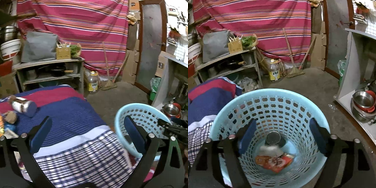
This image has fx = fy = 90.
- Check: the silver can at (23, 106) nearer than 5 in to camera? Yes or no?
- no
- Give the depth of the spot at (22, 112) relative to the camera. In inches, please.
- 9.1 in
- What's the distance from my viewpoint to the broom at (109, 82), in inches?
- 62.9 in
